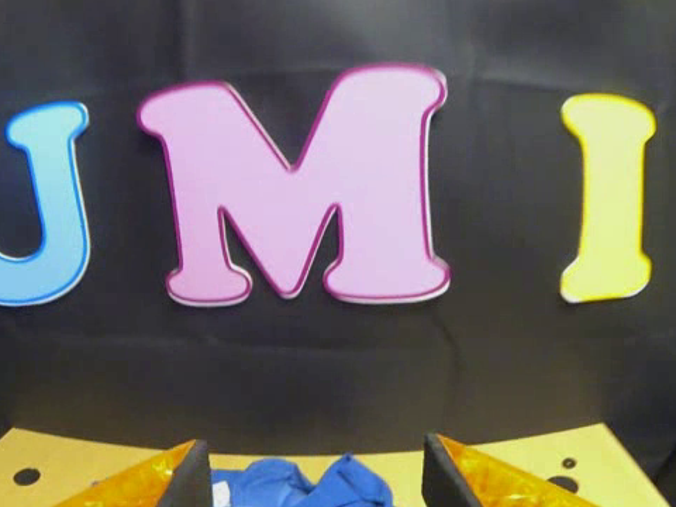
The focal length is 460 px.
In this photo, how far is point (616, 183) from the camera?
0.366 m

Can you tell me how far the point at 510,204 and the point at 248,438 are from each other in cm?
37.8

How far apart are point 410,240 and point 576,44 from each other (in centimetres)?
26.0

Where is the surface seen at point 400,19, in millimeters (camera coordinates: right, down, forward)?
(53, -215, 318)

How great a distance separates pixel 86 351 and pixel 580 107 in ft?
1.778

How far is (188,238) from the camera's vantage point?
0.366m

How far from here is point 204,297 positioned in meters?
0.385

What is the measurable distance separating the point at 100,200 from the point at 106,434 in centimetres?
31.0

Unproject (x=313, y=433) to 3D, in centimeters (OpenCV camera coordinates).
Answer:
(-2.5, 21.8, 44.9)

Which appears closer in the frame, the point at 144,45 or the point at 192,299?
the point at 144,45

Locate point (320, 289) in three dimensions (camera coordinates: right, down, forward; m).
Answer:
(-0.015, 0.036, 0.394)

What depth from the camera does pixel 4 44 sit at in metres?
0.287

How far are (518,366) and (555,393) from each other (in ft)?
0.248

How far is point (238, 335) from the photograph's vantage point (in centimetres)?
40.2

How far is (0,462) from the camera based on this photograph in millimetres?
371

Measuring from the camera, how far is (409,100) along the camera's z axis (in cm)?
33.9

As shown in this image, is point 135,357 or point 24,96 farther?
point 135,357

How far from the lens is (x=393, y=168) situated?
0.356 metres

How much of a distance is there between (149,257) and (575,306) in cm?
40.9

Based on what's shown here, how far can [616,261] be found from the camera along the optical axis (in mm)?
391

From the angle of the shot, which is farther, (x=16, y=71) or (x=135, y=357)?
(x=135, y=357)
